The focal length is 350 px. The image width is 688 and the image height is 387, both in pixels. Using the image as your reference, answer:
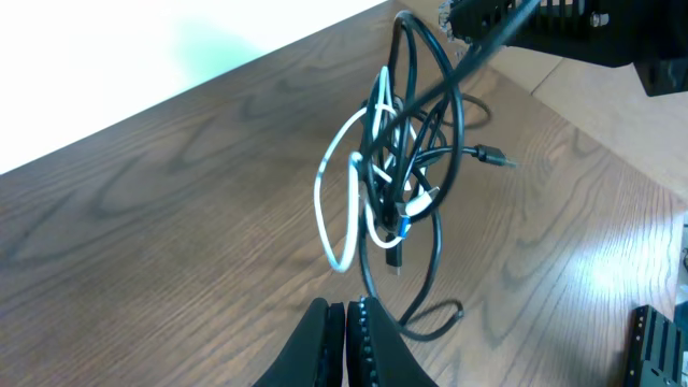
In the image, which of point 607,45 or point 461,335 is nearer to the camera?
point 607,45

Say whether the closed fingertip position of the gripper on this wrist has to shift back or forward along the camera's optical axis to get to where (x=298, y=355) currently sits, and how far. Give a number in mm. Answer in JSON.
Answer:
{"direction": "back", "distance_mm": 32}

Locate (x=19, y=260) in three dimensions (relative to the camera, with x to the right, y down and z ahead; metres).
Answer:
(-0.339, 0.069, 0.359)

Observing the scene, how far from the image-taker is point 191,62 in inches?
20.20

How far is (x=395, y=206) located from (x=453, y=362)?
32.5cm

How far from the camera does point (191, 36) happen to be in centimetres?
48.0

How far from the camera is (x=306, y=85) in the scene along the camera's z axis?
618mm

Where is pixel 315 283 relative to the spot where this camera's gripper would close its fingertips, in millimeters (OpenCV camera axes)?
(-37, 76, 335)

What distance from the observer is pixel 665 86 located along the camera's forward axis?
0.439 feet

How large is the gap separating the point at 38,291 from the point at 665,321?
81.4 cm

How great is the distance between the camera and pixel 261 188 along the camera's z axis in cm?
48.2

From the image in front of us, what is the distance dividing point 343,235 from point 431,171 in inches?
8.10

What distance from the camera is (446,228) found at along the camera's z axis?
0.529 m

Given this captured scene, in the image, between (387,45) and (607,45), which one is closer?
(607,45)

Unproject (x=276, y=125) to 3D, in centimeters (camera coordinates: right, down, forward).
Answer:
(-11.0, -10.8, 55.0)

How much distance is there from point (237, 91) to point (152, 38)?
150mm

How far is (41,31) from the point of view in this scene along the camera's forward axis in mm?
339

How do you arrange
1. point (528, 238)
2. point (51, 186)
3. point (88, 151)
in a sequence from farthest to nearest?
1. point (528, 238)
2. point (88, 151)
3. point (51, 186)

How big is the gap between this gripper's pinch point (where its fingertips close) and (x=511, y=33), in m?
0.149

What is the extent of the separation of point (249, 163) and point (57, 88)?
0.229m

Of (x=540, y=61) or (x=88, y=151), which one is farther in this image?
(x=540, y=61)

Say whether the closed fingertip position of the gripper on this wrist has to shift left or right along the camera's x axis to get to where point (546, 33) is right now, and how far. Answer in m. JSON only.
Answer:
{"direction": "right", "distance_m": 0.095}

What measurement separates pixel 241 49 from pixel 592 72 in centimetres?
69.4

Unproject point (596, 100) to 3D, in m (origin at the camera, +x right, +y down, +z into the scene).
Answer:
(0.530, -0.198, 0.734)

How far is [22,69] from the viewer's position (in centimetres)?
34.8

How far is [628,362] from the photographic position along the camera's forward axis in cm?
48.4

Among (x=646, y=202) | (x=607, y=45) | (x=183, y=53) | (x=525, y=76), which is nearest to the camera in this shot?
(x=607, y=45)
